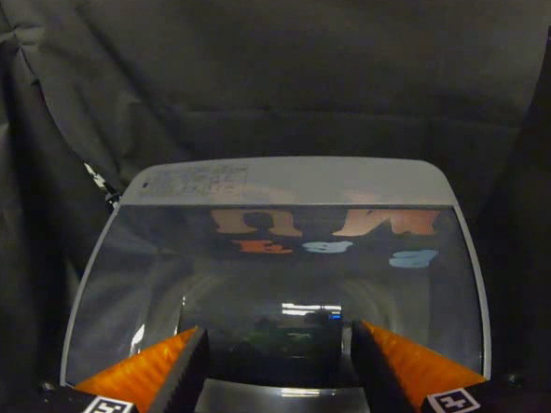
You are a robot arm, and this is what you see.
1. how far between the dark cloth wall at pixel (251, 72) and the spot at pixel (119, 70)
A) 0.304 metres
B) 0.145 metres
A
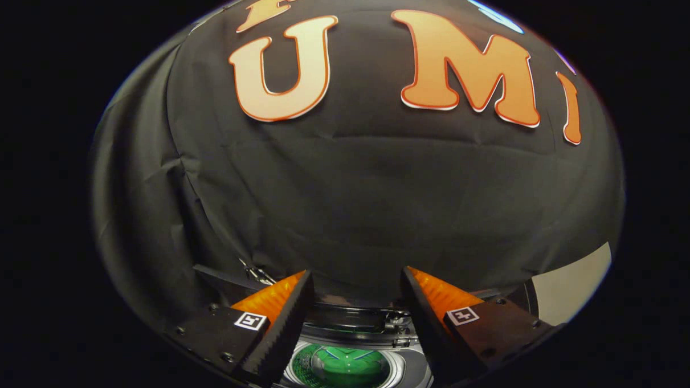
2. how far between the spot at pixel (305, 226) and the spot at pixel (364, 62)
A) 0.170 metres
B) 0.302 metres
C) 0.537 metres
C
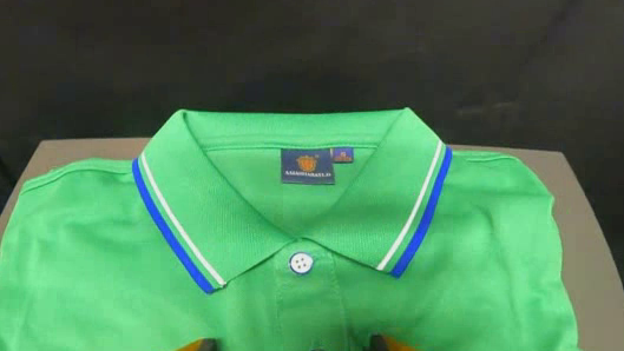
3. how far between the folded green polo shirt at pixel (284, 328) and the spot at pixel (474, 48)
A) 0.872 metres
B) 0.244 metres
C) 0.570 metres
D) 0.373 metres
C
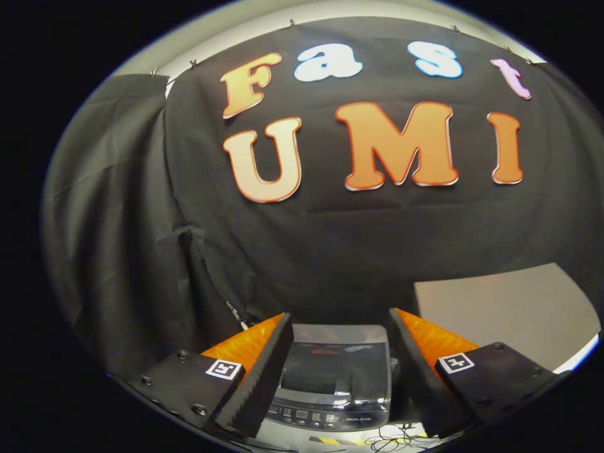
4. how far between the spot at pixel (228, 323) and the spot at pixel (360, 290)
A) 0.453 metres
B) 0.679 metres
C) 1.015 metres
D) 1.520 metres
B
